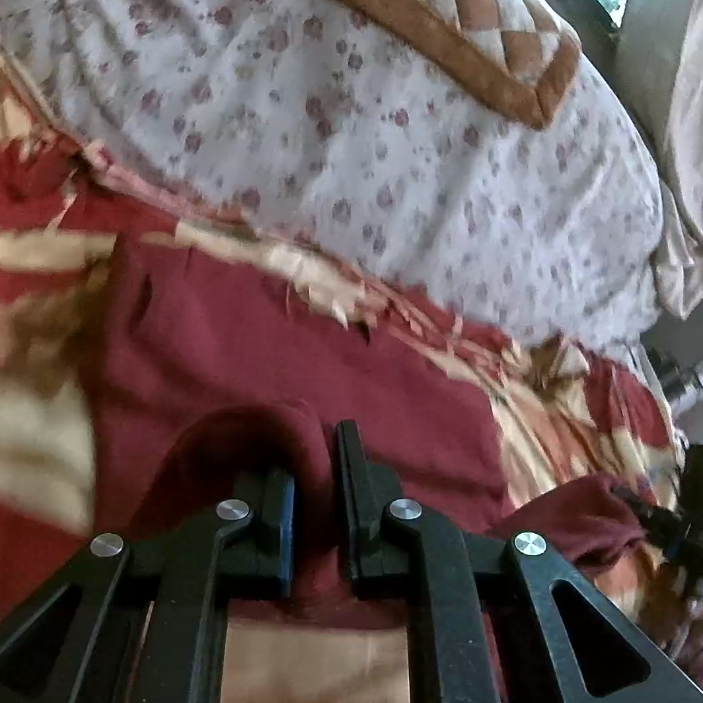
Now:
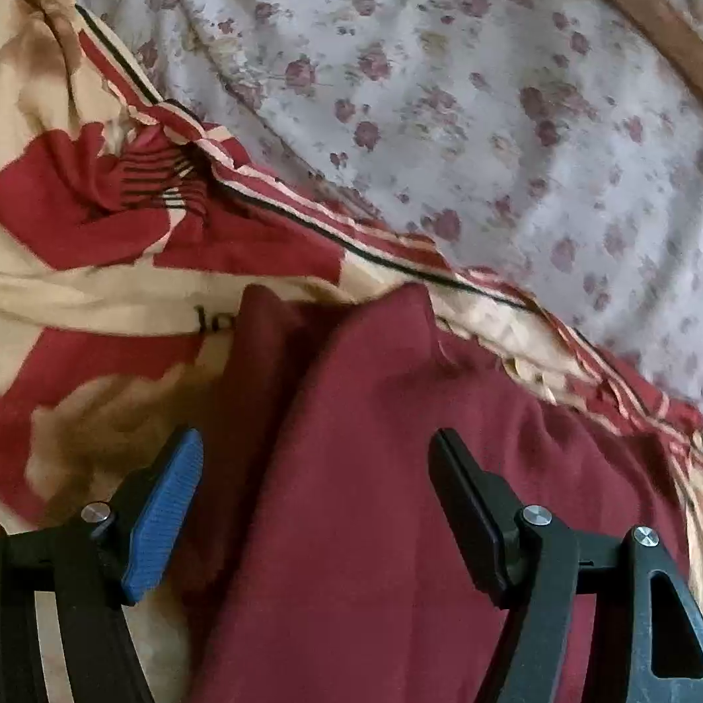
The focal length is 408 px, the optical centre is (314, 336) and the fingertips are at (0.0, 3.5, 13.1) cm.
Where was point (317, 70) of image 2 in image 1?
[162, 99]
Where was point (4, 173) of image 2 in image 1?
out of view
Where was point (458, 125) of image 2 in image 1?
[257, 129]
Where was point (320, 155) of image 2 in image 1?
[162, 158]
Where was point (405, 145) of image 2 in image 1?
[220, 147]
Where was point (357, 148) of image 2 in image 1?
[187, 151]
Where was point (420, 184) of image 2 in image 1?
[230, 172]
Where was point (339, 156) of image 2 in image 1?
[174, 157]
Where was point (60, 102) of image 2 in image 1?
out of view
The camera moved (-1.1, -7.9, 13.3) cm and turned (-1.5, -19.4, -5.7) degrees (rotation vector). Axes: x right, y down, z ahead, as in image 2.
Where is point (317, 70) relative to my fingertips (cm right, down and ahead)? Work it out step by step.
In image 1: (162, 99)
Lens distortion: too large to triangulate
Estimated depth ≈ 26.1 cm
Right of the camera ≈ 0.3 cm
Down from the camera ≈ -20.1 cm
Offset = (right, down, depth) − fingertips = (0.3, -20.1, 26.1) − (0.0, 3.5, 13.1) = (0.3, -23.6, 13.0) cm
Between the fingers? no
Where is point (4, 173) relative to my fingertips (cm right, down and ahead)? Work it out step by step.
In image 1: out of view, so can't triangulate
Estimated depth ≈ 16.2 cm
Right of the camera ≈ -17.0 cm
Down from the camera ≈ -8.9 cm
Offset = (right, down, depth) − fingertips = (-17.0, -8.9, 16.2) − (0.0, 3.5, 13.1) = (-17.0, -12.4, 3.1) cm
Between the fingers? no
